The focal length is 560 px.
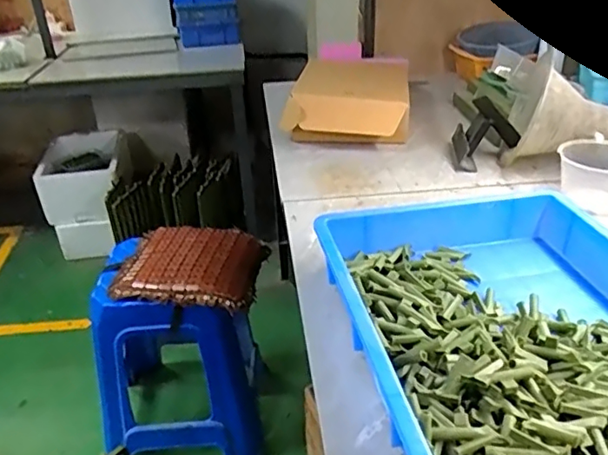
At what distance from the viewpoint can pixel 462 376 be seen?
54.4 centimetres

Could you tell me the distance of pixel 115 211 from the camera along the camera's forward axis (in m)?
1.896

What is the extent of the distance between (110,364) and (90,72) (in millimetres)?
1141

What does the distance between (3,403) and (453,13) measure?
5.687ft

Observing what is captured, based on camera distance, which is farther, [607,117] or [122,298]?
[122,298]

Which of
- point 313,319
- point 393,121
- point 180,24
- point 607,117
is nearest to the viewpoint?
point 313,319

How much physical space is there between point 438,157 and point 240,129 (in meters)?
1.004

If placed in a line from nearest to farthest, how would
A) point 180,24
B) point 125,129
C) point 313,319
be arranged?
1. point 313,319
2. point 180,24
3. point 125,129

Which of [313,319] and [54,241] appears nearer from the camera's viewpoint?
[313,319]

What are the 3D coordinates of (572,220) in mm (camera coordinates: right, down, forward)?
(384, -11, 803)

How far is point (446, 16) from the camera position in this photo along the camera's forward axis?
5.504 ft

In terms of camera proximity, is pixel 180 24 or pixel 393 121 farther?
pixel 180 24

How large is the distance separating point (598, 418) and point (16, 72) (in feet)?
6.001

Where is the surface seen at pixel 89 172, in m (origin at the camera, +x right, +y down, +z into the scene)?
(-0.786, -0.202, 2.064)

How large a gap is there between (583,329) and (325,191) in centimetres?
51.9

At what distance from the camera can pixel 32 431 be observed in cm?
158.6

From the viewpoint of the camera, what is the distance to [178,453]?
1356 mm

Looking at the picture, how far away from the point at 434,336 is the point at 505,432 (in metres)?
0.156

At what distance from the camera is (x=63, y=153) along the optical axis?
88.84 inches

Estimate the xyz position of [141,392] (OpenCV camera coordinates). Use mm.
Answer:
(-450, 457, 1556)

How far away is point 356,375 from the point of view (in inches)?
24.75

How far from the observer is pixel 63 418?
63.33 inches

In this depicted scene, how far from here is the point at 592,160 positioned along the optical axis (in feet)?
3.440
